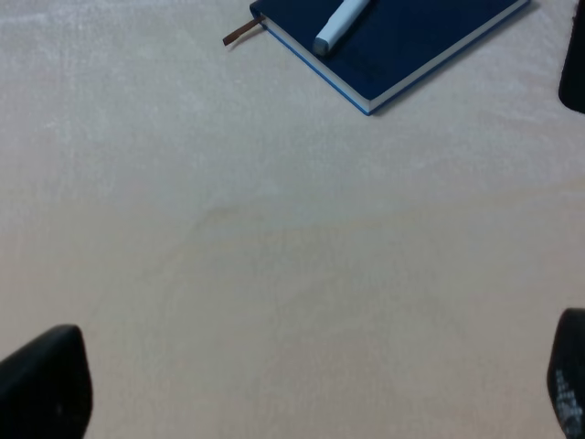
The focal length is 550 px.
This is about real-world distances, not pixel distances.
The segment joining point (384,102) and point (49,274) has a length of 279 mm.
The segment joining point (14,236) and point (73,144) has a length of 84 mm.
The segment joining point (525,26) and point (468,136) has a length of 147 mm.
The distance between the lens and point (14,236) is 387 mm.
